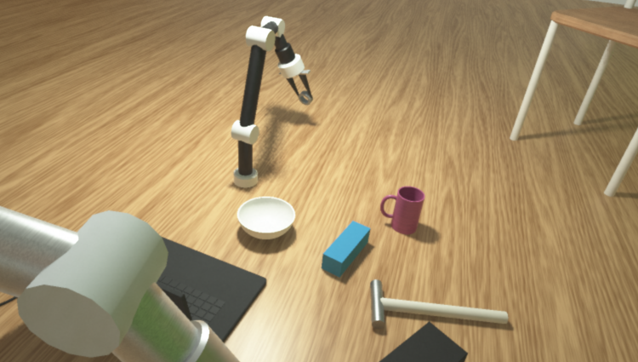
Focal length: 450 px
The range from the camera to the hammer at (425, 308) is 0.938 m.
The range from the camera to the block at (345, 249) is 1.034 m.
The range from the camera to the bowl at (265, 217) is 1.167 m.
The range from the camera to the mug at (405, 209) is 1.127 m.
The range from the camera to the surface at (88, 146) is 1.392 m.
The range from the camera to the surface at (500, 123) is 1.786 m.
